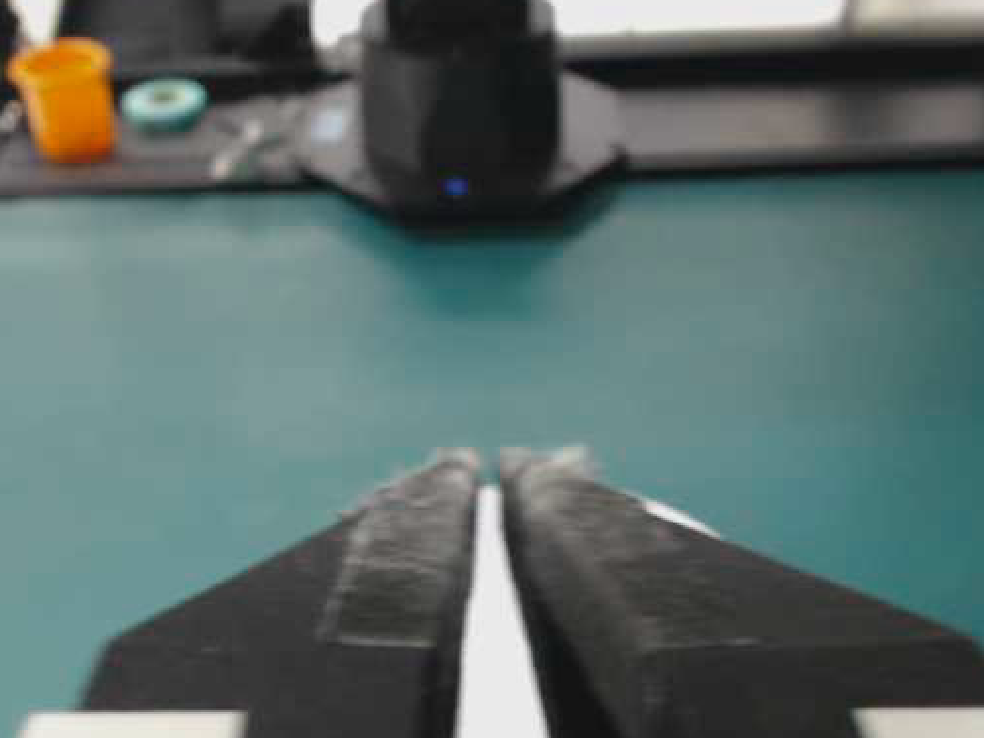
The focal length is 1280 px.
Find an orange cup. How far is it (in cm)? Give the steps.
Pixel: (63, 79)
Edges: (58, 40), (64, 162)
Size in pixels = √((64 − 58)² + (162 − 40)²) = 122 px
True size ≈ 8.4 cm
Depth = focal length × true size ÷ size in pixels = 1280 × 8.4 ÷ 122 = 88.1 cm
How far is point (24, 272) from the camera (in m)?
0.726
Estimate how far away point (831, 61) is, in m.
0.892
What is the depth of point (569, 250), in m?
0.722
